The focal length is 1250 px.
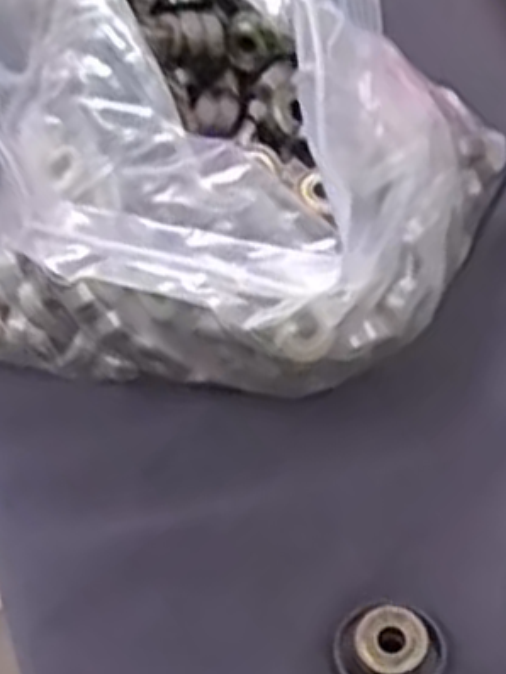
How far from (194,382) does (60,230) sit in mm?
80

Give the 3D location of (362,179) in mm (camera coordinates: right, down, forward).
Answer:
(29, -41, 328)

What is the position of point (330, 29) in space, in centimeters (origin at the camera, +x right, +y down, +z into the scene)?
(1.9, -7.3, 30.6)

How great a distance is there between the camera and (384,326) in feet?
1.259

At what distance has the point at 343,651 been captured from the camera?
376 millimetres

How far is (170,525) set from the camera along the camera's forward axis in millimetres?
413

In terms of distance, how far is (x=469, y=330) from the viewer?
1.511 ft

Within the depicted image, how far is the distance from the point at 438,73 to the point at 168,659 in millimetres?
303

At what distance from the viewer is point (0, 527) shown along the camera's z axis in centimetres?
42.5

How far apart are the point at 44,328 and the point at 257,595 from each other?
0.397ft

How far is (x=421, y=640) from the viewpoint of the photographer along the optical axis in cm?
36.8

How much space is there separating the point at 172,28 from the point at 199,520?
7.68 inches

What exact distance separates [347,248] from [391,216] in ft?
0.049

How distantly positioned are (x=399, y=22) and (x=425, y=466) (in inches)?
9.70

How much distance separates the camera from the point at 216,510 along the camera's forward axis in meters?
0.417

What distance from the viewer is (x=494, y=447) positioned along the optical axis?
0.423 meters

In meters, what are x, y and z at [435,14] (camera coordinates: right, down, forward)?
(0.087, -0.153, 0.603)

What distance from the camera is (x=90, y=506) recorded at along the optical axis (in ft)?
1.373

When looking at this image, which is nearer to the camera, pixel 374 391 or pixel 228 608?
pixel 228 608
